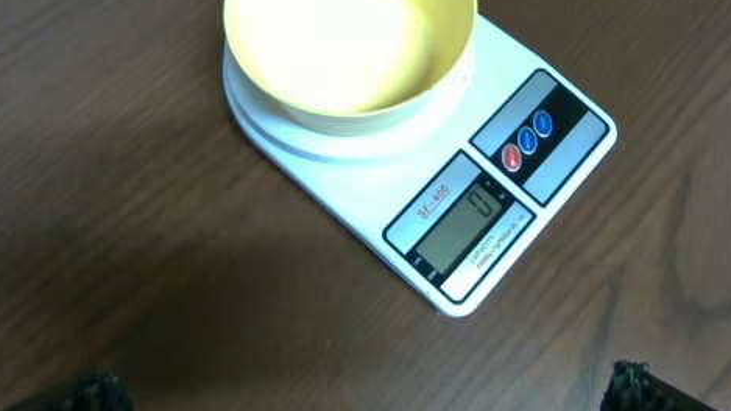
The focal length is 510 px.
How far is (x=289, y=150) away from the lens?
27.6 cm

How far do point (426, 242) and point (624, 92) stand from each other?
0.167m

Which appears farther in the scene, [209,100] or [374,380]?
[209,100]

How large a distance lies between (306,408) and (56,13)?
0.306 meters

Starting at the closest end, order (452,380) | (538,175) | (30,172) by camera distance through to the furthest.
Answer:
(452,380) → (538,175) → (30,172)

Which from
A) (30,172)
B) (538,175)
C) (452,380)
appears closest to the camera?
(452,380)

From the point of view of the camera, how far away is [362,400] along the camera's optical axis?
254 mm

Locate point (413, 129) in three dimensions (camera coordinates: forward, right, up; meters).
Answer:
(0.272, 0.026, 0.040)

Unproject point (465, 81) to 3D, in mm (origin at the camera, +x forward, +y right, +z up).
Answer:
(290, 57, 70)

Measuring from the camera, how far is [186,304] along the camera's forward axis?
27.2 cm

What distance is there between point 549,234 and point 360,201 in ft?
0.357

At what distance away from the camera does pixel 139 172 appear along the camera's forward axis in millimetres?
300

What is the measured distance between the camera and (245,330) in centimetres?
26.7

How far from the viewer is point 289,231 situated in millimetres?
286

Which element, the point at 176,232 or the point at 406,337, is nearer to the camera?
the point at 406,337

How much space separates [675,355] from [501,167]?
135 millimetres

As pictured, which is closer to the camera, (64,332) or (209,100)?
(64,332)

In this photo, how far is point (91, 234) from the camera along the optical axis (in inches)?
11.30

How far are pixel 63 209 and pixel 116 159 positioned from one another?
4.1cm

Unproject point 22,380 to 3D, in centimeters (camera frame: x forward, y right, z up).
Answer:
(25.9, -17.8, -9.1)

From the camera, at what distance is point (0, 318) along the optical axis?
271 mm

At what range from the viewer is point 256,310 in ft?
0.889

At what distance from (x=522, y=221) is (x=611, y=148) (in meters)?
0.083
